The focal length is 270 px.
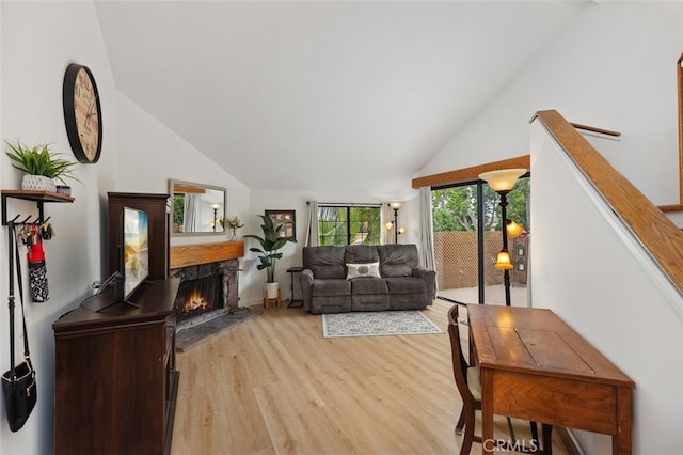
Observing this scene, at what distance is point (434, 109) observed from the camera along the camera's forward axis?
3.83m

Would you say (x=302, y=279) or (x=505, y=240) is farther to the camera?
(x=302, y=279)

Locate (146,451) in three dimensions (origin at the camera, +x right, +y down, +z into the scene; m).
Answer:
(-0.98, 1.12, 1.36)

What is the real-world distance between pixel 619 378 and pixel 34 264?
2.32 meters

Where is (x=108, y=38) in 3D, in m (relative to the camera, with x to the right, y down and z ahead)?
(-1.97, -1.59, 2.29)

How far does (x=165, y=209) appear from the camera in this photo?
2418mm

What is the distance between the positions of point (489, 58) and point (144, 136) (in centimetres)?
419

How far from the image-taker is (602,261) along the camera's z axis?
1167 mm

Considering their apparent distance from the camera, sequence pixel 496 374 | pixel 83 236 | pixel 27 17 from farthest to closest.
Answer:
pixel 83 236 → pixel 27 17 → pixel 496 374

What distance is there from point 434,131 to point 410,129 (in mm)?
498

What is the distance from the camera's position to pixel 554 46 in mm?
3244

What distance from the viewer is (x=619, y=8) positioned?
2.70 meters

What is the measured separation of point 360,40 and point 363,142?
156 centimetres

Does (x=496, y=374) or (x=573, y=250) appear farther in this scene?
(x=573, y=250)

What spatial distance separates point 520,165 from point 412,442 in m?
3.41

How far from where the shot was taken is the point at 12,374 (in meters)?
1.01

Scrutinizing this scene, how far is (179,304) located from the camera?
358cm

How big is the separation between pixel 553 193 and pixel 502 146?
8.28 feet

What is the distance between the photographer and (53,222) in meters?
1.45

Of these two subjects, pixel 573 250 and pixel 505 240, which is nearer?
pixel 573 250

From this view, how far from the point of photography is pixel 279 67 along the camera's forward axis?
2.79 meters

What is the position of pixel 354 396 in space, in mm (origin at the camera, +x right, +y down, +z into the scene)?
(106, 1338, 2145)

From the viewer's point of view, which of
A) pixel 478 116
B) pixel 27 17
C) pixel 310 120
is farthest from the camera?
pixel 478 116
